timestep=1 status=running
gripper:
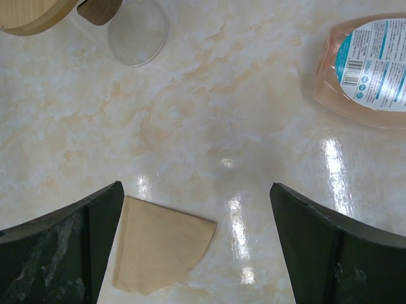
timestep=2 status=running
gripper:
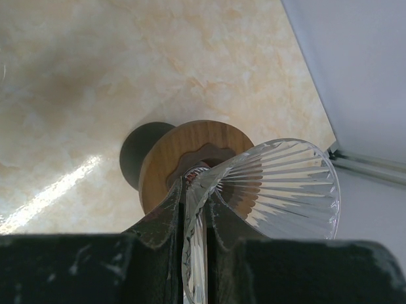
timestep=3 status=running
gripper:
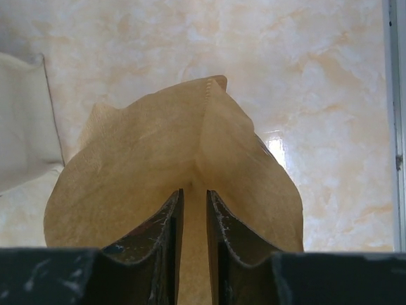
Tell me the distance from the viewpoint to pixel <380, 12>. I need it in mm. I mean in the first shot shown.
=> 227 mm.
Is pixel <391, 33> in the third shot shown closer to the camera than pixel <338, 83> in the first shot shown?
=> No.
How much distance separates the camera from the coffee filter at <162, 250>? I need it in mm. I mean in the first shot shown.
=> 287 mm.
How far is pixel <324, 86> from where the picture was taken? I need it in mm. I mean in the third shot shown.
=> 306 mm.
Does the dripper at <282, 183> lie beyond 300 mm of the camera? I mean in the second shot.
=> No.
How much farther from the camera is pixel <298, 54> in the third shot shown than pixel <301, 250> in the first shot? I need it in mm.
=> 198 mm.
